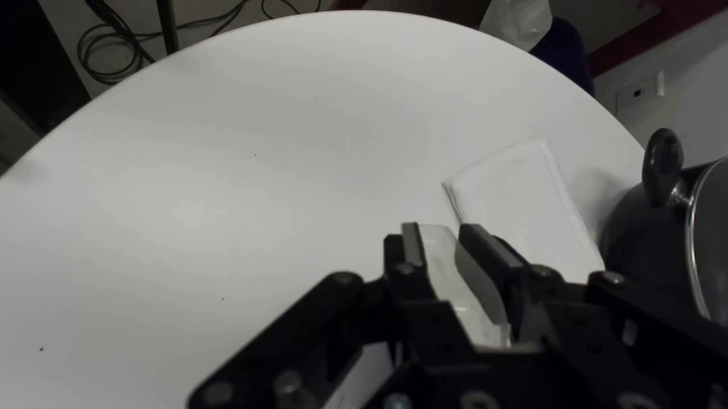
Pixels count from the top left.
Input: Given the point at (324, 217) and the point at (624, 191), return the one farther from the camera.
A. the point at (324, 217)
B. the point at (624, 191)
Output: B
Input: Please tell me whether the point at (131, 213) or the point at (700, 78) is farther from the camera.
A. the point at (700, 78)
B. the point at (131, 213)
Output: A
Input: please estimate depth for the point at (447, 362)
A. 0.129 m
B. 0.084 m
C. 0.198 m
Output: B
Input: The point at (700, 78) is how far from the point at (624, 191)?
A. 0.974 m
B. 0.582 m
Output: B
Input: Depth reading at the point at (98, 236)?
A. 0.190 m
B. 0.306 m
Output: B
